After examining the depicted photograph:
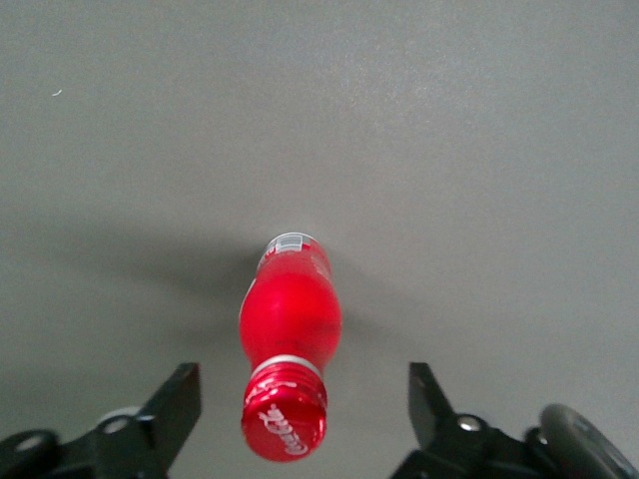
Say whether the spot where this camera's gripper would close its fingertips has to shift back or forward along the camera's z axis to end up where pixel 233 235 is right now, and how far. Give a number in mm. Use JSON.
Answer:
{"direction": "forward", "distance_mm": 128}

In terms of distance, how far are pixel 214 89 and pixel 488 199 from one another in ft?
0.707

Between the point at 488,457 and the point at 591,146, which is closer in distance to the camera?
the point at 488,457

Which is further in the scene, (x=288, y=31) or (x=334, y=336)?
(x=288, y=31)

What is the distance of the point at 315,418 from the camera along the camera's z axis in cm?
11.1

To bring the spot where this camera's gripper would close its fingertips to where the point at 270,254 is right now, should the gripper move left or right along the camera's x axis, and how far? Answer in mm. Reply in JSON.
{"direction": "left", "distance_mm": 25}

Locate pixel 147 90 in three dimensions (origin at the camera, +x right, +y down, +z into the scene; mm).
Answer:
(-120, -102, 258)

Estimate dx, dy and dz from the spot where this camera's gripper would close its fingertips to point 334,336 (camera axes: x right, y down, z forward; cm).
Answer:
(1.4, -1.2, 0.9)

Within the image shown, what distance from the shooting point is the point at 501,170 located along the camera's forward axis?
289 mm

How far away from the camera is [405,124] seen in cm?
27.7

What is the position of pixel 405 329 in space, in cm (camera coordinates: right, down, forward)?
(6.6, 7.2, 30.8)

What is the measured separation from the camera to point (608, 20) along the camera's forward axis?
0.272 m

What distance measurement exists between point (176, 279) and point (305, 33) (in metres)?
0.198

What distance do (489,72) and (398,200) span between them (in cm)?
11.1

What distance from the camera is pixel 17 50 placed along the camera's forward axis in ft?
0.811

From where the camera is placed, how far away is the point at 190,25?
253mm

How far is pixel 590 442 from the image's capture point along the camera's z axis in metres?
0.093

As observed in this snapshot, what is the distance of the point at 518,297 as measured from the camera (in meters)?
0.311

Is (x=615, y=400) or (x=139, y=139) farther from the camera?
(x=615, y=400)

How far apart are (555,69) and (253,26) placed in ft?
0.715

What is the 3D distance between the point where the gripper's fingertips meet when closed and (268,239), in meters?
0.144

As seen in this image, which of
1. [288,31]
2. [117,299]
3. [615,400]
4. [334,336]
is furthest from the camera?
[615,400]

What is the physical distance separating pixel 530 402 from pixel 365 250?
203 millimetres

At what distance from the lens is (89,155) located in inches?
10.38

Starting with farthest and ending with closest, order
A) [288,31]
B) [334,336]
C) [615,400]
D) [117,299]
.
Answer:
[615,400] → [117,299] → [288,31] → [334,336]

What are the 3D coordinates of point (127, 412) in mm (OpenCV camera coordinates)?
(-157, 138, 304)

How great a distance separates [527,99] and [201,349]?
31.0 centimetres
